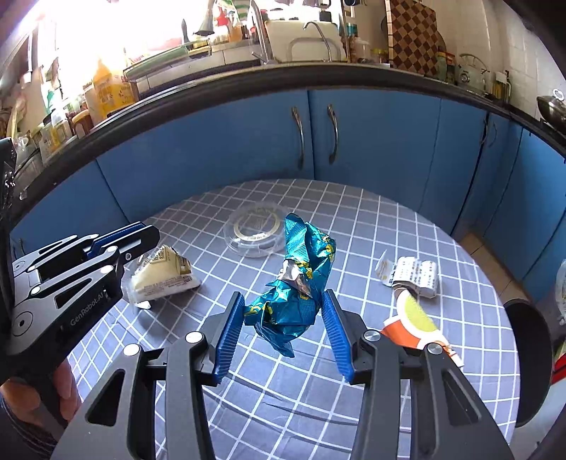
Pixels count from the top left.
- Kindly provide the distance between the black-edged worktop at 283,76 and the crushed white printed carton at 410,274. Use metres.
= 0.327
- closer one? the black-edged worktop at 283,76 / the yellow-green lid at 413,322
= yellow-green lid
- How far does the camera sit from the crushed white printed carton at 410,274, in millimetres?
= 174
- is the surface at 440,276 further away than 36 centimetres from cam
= no
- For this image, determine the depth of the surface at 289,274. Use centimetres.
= 11.8
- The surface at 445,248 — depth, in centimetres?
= 20.8
